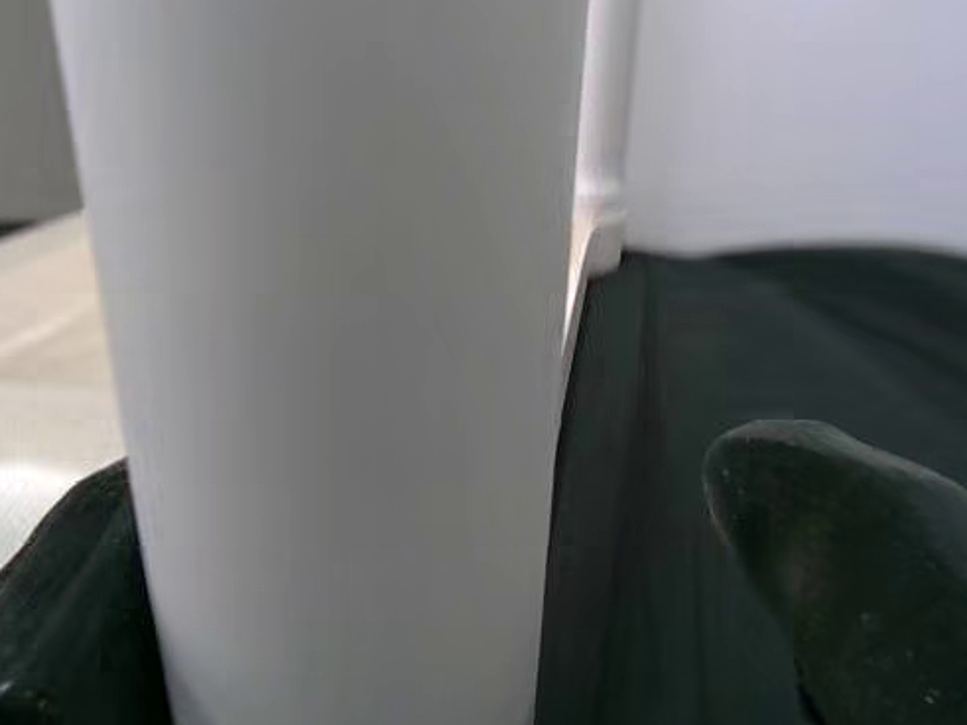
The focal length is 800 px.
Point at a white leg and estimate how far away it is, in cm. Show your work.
Pixel: (343, 653)
Edges: (119, 388), (556, 388)
Size in pixels = 556 - 119 = 437 px
Real size: about 3.4 cm
Distance = focal length * real size / size in pixels = 800 * 3.4 / 437 = 6.2 cm
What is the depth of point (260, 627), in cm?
6.0
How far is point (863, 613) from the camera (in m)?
0.07
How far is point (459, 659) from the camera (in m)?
0.06
